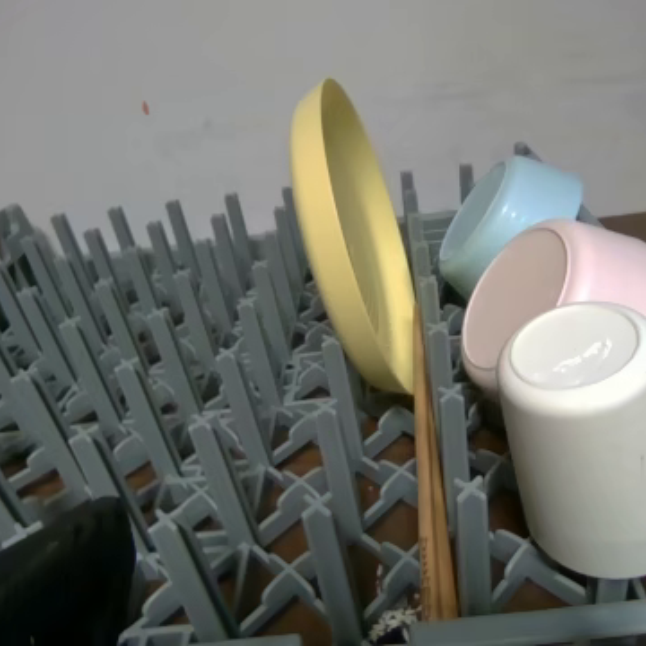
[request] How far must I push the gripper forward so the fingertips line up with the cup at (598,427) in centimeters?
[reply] About 8.1 cm.
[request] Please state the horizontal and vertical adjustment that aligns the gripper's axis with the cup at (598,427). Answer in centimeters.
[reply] 6.5 cm to the right and 3.8 cm down.
